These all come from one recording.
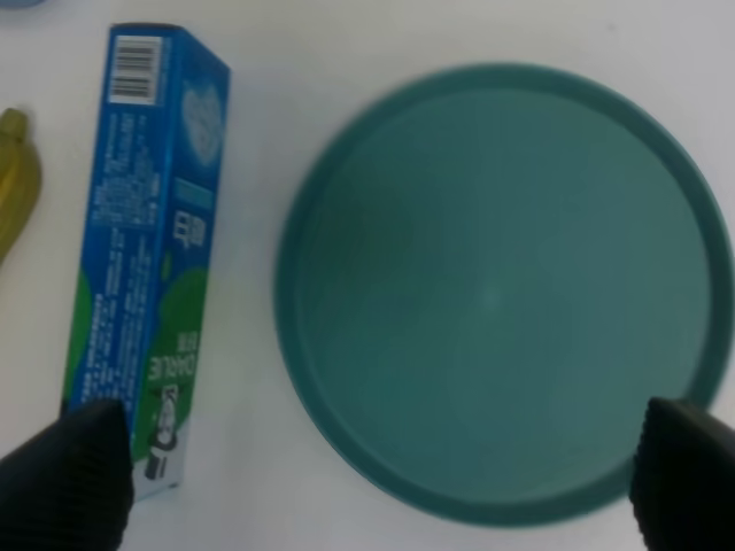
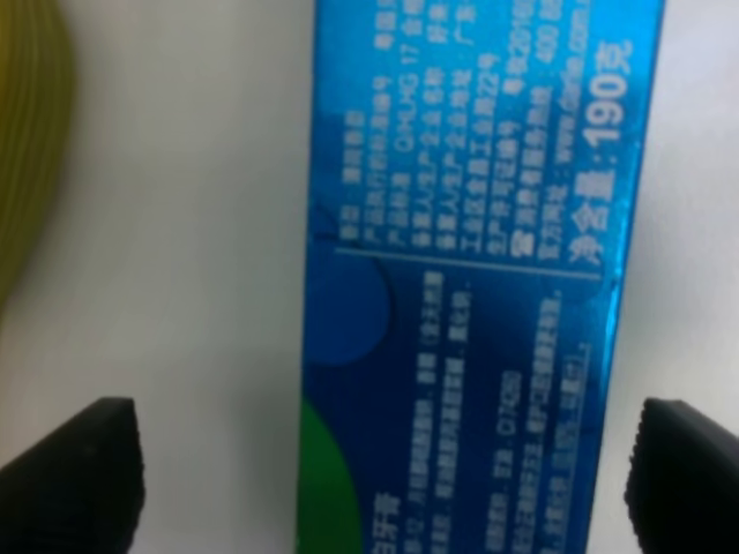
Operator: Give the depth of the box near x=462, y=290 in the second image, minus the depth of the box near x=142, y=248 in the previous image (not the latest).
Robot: -25.6 centimetres
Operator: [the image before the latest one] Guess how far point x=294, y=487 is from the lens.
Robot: 37.5 centimetres
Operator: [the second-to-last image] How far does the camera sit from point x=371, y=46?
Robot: 38.4 centimetres
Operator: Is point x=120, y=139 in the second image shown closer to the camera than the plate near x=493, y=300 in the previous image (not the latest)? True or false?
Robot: true
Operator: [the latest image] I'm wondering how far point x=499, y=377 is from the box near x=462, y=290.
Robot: 1.2 centimetres
